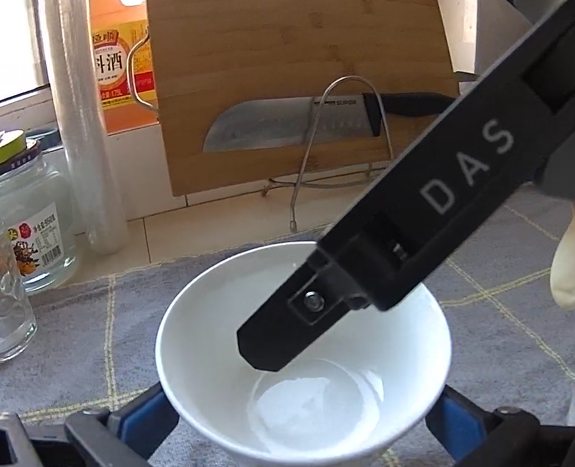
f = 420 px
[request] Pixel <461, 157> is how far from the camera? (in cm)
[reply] About 6.5 centimetres from the camera.
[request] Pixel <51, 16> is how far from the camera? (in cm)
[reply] 29.5 centimetres or so.
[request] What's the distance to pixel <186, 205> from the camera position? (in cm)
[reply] Pixel <186, 205> sits about 49.0 centimetres away.
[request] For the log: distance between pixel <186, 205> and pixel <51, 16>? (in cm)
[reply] 26.9 centimetres or so.
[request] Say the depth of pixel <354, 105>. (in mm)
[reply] The depth is 420 millimetres.
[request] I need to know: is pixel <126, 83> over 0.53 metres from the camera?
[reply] No
